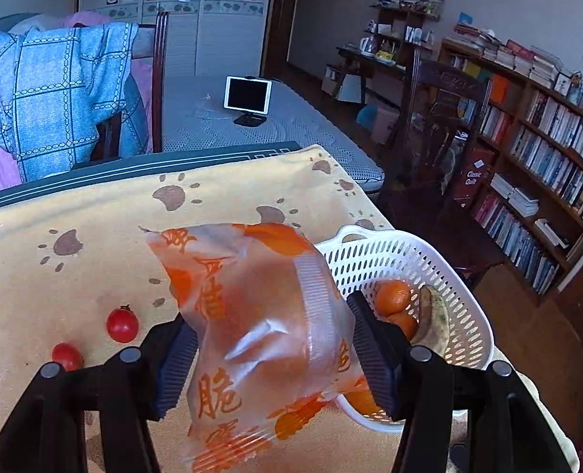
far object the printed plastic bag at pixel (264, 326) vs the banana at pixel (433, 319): the banana
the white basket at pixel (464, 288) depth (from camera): 239 millimetres
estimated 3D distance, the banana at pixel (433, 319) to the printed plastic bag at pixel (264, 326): 196 millimetres
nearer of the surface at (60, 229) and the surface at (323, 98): the surface at (60, 229)
